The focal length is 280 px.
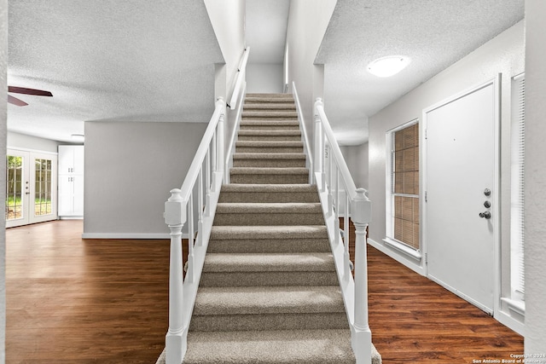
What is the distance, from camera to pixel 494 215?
2.27 meters

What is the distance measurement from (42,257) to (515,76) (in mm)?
5912

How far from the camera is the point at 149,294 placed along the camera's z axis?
2.76 meters

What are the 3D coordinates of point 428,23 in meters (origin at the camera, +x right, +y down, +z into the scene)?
(1.17, -1.19, 2.09)

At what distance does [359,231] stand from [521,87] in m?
1.77

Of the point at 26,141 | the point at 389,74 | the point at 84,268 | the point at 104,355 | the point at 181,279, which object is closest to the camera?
the point at 181,279

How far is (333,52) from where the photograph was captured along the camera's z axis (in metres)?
2.63

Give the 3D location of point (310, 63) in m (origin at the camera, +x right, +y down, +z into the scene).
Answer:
(0.43, -1.35, 3.17)

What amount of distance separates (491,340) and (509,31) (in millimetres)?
2309

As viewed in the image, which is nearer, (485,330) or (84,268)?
(485,330)

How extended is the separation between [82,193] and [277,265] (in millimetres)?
8139

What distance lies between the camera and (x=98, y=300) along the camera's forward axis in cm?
264

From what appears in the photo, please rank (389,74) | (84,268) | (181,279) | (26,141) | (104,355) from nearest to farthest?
(181,279) → (104,355) → (389,74) → (84,268) → (26,141)

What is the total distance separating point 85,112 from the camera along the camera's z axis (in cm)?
479

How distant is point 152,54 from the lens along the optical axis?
2719 mm

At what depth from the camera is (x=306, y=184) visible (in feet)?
9.40

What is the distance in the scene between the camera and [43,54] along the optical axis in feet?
8.63

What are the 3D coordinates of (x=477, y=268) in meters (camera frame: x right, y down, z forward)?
(1.81, 0.76, 2.47)

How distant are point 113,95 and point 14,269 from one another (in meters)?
2.60

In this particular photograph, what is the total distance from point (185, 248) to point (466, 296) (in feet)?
11.7

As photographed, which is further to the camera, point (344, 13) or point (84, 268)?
point (84, 268)

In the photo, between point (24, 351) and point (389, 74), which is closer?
point (24, 351)

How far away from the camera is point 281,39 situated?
21.7 feet
